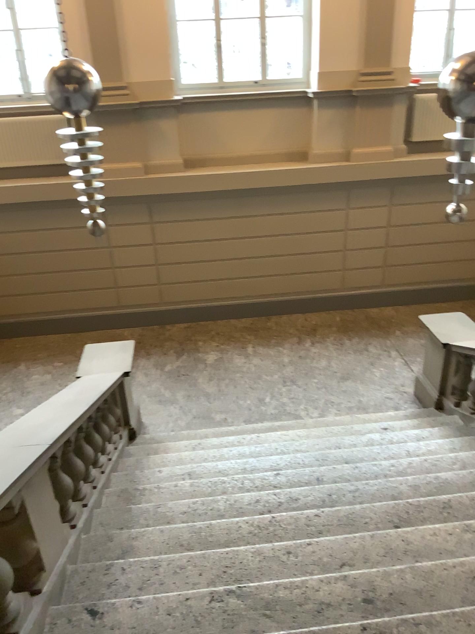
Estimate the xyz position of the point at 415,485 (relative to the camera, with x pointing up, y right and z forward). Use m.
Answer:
(-1.17, 1.20, 3.51)

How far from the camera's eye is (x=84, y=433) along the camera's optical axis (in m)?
3.50

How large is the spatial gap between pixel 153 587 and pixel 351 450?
2.26 m

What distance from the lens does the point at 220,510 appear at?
339 centimetres

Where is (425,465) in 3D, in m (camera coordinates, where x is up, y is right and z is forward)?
(-1.14, 1.39, 3.86)

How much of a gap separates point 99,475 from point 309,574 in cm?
196

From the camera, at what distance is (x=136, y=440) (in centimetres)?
493

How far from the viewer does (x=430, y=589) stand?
238cm

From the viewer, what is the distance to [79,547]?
9.84ft

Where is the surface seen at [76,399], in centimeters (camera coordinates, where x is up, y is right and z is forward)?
(-59, -107, 353)

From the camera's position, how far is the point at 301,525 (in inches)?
121

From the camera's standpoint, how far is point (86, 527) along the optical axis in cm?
326

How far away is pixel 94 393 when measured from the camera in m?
3.70

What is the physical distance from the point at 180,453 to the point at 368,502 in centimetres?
182

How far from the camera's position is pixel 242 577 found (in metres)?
2.56
